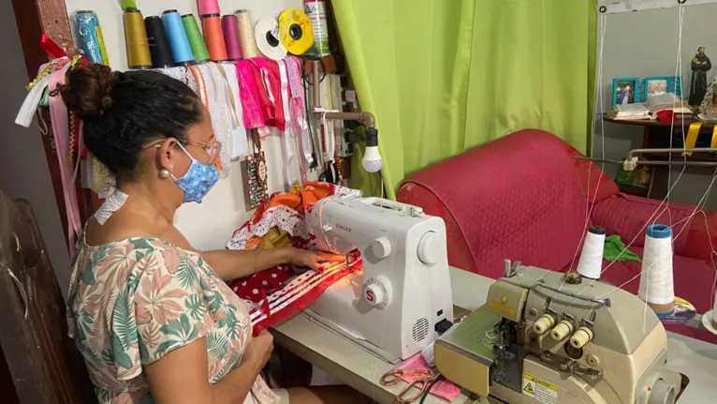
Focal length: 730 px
the spool of thread seen at (658, 271) range from camera	5 ft
